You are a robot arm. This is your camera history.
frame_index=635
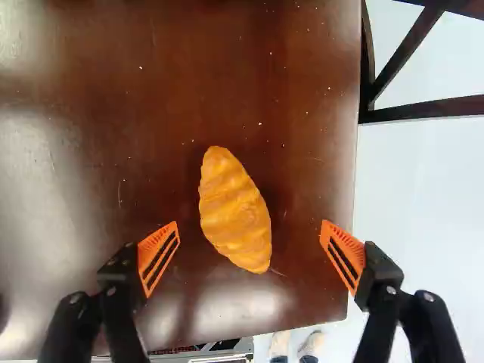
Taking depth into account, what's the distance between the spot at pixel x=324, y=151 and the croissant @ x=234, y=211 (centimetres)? Approximately 11.9 centimetres
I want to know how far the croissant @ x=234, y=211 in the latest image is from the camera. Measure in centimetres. Approximately 16.0 centimetres
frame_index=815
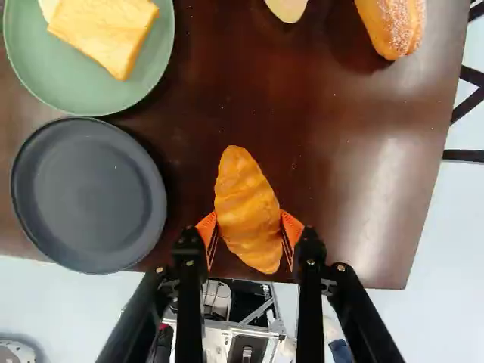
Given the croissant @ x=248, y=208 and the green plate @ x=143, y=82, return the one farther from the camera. The green plate
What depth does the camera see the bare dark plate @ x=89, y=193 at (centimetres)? Approximately 29.0 centimetres
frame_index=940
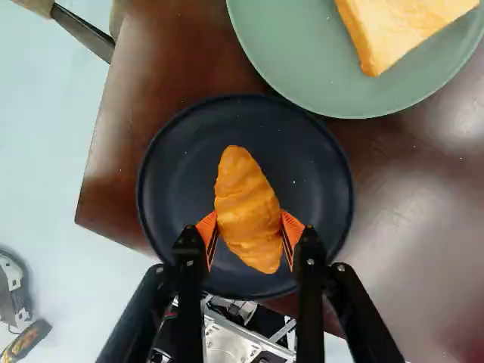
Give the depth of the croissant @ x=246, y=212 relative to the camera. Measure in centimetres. Approximately 16.2 centimetres
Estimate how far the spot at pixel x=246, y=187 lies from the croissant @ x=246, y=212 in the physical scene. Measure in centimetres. Approximately 2.3 centimetres
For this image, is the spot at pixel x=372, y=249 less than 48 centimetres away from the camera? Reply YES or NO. YES
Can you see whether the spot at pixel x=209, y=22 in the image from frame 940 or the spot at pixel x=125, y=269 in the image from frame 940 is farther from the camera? The spot at pixel x=125, y=269 in the image from frame 940
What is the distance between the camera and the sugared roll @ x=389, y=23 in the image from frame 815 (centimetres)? Approximately 22.5 centimetres
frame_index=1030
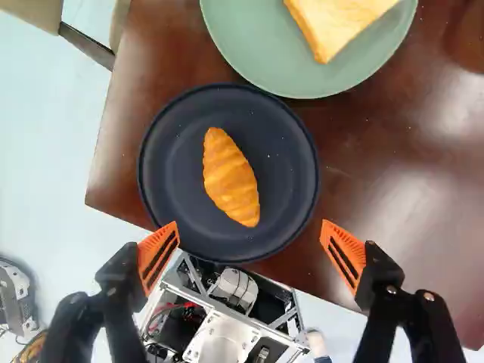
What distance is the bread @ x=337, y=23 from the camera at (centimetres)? Approximately 19.4 centimetres
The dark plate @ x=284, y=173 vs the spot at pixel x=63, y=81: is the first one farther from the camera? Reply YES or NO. NO
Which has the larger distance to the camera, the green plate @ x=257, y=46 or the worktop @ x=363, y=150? The worktop
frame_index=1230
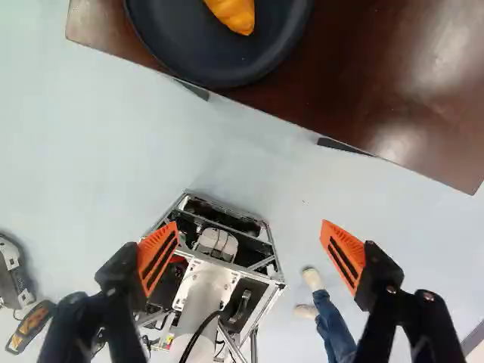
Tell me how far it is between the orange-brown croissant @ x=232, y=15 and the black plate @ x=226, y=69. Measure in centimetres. Approximately 6.2 centimetres
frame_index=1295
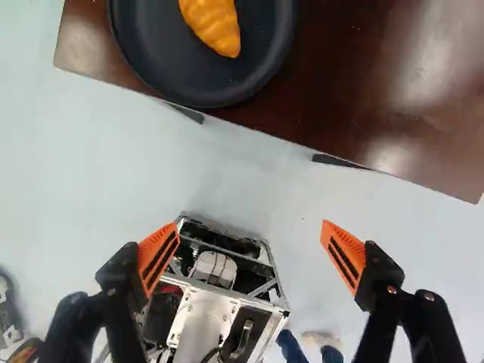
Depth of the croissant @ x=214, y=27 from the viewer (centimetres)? Approximately 22.0 centimetres
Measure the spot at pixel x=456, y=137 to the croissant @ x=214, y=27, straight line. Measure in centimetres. Approximately 43.3 centimetres
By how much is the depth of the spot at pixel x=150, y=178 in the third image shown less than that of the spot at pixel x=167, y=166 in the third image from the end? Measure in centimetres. 5.0 centimetres
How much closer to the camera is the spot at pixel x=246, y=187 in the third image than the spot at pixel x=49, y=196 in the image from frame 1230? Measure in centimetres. 88.0 centimetres
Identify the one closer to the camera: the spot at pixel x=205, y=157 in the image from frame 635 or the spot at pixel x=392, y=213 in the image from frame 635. The spot at pixel x=205, y=157 in the image from frame 635
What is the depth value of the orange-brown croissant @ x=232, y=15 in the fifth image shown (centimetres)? Approximately 22.1 centimetres
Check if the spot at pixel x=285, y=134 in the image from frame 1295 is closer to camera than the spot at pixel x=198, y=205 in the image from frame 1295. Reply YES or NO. YES
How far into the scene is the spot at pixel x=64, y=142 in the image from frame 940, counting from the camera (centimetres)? Approximately 90.5 centimetres
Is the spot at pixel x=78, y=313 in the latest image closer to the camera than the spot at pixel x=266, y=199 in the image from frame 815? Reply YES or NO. YES
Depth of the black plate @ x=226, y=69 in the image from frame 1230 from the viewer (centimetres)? Approximately 26.8 centimetres
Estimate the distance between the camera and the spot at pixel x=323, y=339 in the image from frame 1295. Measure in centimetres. Approximately 128.2 centimetres
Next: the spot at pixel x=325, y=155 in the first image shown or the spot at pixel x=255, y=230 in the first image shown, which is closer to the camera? The spot at pixel x=255, y=230 in the first image shown
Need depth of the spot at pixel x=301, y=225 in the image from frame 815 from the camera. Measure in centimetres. Approximately 16.5 centimetres
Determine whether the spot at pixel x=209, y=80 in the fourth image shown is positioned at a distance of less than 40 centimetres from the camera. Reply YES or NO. YES
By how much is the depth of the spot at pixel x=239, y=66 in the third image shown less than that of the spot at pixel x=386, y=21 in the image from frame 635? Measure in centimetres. 57.1 centimetres
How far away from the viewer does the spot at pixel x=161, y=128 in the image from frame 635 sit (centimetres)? Approximately 17.6 centimetres
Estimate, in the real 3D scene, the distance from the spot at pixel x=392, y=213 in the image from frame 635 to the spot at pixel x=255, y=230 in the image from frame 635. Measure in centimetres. Approximately 122.2 centimetres
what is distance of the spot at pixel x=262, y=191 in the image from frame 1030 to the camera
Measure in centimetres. Approximately 26.5 centimetres
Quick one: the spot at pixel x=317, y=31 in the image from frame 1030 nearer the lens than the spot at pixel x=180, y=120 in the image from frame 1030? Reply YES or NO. YES
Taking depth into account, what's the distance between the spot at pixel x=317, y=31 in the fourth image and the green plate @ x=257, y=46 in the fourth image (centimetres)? Approximately 6.9 centimetres
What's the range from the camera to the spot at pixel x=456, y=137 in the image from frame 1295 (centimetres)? Approximately 30.8 centimetres
